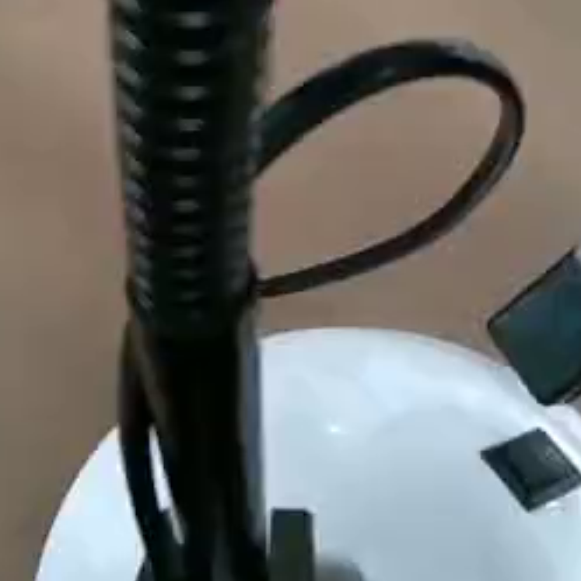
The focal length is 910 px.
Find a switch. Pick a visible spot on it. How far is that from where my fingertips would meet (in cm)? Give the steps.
Where the fingertips would meet: at (240, 561), depth ≈ 15.6 cm
Switch: at (535, 472), depth ≈ 20.4 cm
Forward = object depth − fingertip depth = 20.4 − 15.6 = 4.8 cm
Right of the fingertips ≈ 6.4 cm
Down from the fingertips ≈ -0.4 cm
Distance = √(forward² + right² + down²) = √(4.8² + 6.4² + (-0.4)²) = 8.0 cm
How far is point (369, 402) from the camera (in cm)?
21.4
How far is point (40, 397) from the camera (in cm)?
22.1
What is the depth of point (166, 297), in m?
0.076
